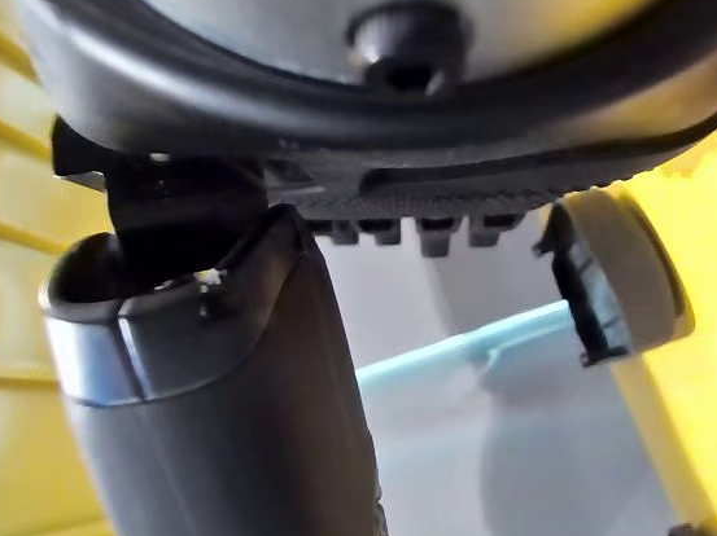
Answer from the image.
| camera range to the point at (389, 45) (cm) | 6.8 |
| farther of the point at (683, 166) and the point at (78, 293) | point at (683, 166) |
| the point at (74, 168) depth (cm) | 6.1 |
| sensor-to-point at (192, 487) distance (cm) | 5.4 |
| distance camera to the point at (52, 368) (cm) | 12.3 |
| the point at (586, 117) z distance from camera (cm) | 4.7 |
